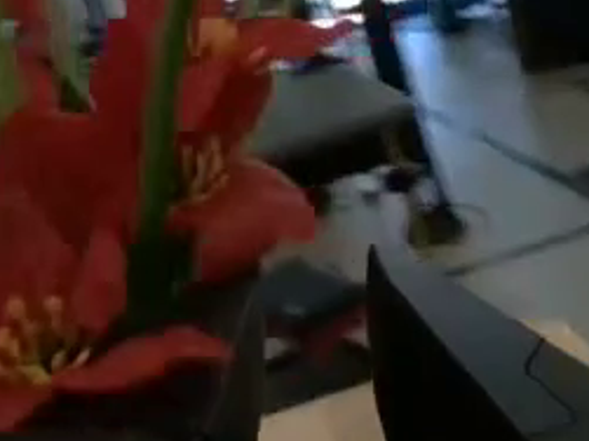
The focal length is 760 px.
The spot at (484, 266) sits 261.4 cm from the camera.
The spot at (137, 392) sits 6.5 cm from the camera.
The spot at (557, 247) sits 259.6 cm from the camera.
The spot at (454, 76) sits 505.7 cm from the camera.
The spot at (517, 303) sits 232.8 cm from the camera.
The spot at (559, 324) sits 60.0 cm from the camera.
